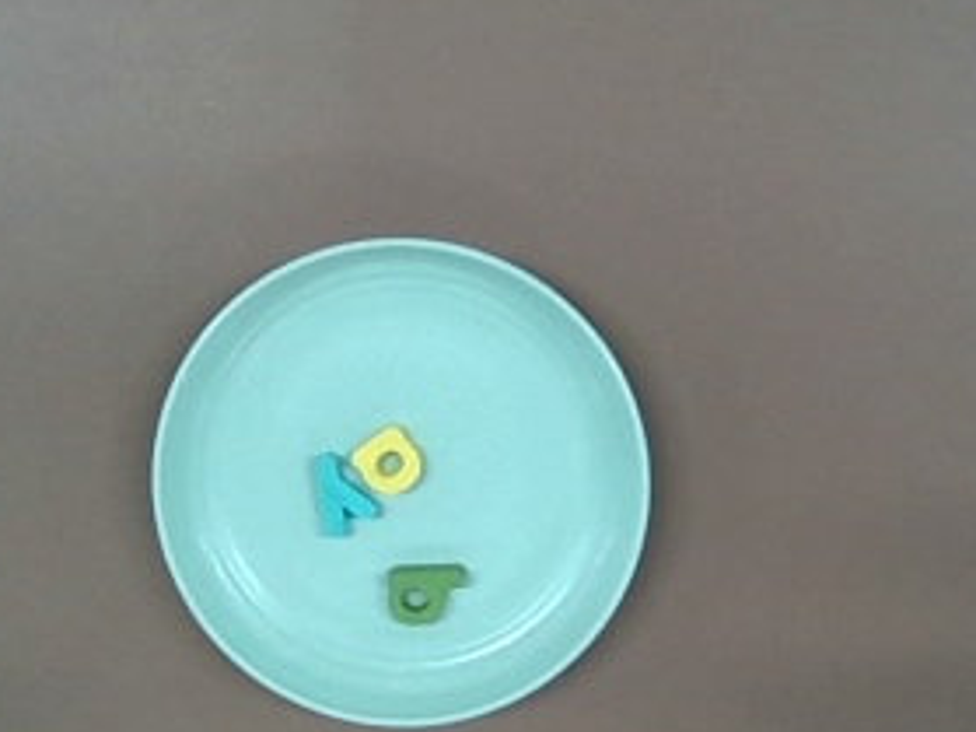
- Is the blue plate seen at (295, 530) closest to the left or right edge of the photo?
- left
- Trimming one side off the image so that the part of the blue plate seen at (295, 530) is cut out, which side goes, the right or left?
- left
